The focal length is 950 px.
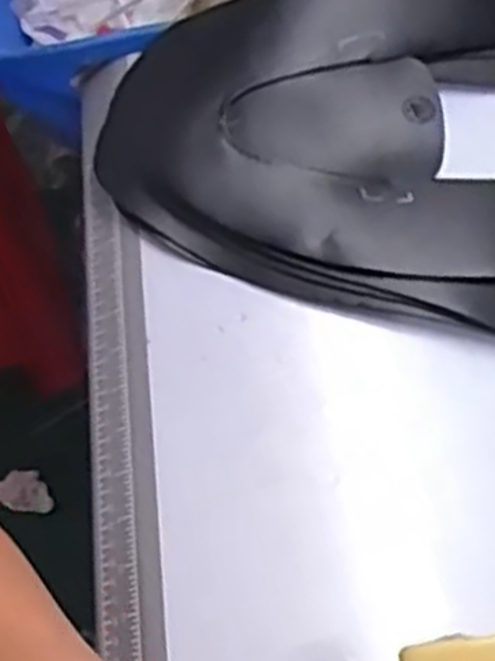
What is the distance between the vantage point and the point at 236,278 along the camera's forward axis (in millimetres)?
548

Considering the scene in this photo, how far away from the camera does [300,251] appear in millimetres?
538

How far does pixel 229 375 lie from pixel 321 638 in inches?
5.77

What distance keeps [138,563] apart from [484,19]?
15.66 inches

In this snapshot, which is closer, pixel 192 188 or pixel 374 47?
pixel 192 188

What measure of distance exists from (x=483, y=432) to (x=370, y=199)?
14.8 centimetres

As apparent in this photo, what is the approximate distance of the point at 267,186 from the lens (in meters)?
0.55

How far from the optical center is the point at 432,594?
0.46 m

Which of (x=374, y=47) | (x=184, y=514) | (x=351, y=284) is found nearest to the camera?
(x=184, y=514)

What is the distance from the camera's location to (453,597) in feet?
1.52

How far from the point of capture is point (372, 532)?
479 millimetres

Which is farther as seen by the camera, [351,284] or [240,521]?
[351,284]

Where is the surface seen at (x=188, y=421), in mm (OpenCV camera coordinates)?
(-31, 49, 505)

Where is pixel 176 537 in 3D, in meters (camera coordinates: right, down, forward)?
(-0.035, 0.103, 0.469)

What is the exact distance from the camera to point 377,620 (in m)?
0.46

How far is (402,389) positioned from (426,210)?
0.11 m

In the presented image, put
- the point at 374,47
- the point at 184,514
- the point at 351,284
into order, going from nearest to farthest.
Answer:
the point at 184,514 < the point at 351,284 < the point at 374,47

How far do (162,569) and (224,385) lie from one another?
107 mm

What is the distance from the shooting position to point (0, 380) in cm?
128.9

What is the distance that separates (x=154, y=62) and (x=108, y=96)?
0.04 meters

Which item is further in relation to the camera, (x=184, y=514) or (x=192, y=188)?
(x=192, y=188)

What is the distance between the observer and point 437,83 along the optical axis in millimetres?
624

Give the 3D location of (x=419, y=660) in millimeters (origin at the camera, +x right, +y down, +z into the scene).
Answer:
(79, 153, 445)
